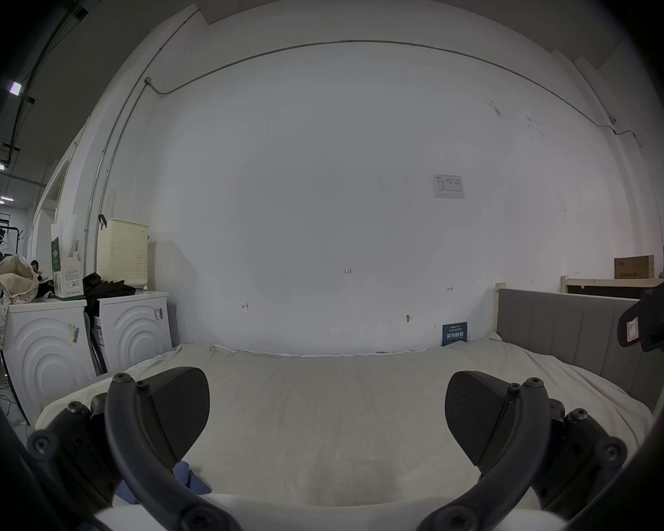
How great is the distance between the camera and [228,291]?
124.9cm

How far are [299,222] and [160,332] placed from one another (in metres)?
1.191

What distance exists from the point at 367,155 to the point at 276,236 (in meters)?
0.755

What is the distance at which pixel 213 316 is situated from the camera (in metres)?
1.254

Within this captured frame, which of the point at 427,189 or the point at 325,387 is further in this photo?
the point at 427,189

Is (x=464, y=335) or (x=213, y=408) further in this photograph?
(x=464, y=335)

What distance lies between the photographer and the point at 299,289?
3.961 ft

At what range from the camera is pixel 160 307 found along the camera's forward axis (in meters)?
1.087

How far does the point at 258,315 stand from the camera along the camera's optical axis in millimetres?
1222

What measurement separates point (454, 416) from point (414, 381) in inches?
31.40

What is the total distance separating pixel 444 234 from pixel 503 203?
56.6cm

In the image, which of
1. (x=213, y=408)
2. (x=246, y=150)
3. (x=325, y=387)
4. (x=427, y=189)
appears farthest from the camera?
(x=246, y=150)

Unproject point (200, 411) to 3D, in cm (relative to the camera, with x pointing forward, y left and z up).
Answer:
(6.4, 5.6, -6.3)

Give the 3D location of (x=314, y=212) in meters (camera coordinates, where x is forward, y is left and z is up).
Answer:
(1.218, 0.106, 0.312)

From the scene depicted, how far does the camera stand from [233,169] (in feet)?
4.210

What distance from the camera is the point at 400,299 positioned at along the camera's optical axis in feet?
3.795

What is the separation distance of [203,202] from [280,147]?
2.201 ft

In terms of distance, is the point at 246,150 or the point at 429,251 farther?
the point at 246,150

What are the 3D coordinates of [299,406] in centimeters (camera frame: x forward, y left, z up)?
(59.1, 10.5, -46.6)

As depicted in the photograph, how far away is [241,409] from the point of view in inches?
21.37

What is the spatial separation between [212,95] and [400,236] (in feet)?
6.949

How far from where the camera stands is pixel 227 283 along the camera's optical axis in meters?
1.253

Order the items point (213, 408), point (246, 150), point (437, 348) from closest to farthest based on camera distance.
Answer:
point (213, 408) < point (437, 348) < point (246, 150)
